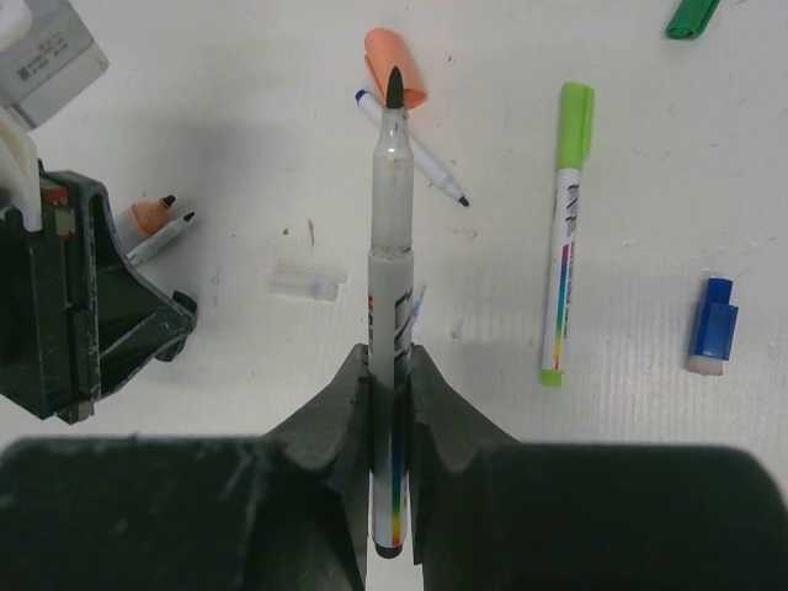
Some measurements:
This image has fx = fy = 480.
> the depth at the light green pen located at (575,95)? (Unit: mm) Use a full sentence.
The light green pen located at (575,95) sits 219 millimetres from the camera.
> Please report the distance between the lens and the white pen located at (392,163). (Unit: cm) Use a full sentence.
The white pen located at (392,163) has a depth from the camera of 9.1 centimetres.
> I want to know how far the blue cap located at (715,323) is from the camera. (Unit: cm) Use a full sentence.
The blue cap located at (715,323) has a depth from the camera of 19.2 centimetres.
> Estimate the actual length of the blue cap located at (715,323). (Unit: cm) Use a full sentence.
The actual length of the blue cap located at (715,323) is close to 3.2 centimetres.
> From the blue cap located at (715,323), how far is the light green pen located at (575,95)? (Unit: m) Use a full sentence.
The light green pen located at (575,95) lies at a distance from the blue cap located at (715,323) of about 0.117 metres.
